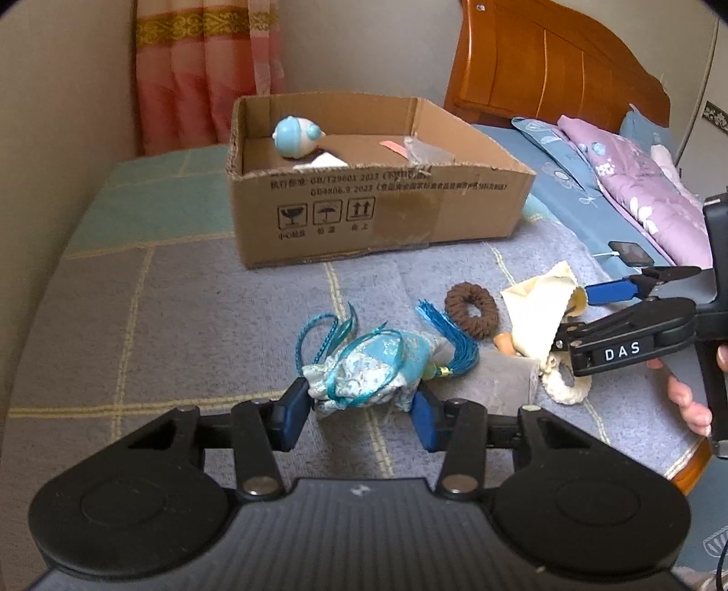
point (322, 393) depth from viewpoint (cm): 13
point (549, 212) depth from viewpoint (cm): 38
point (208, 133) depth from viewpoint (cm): 58
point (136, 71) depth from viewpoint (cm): 43
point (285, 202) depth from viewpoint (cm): 21
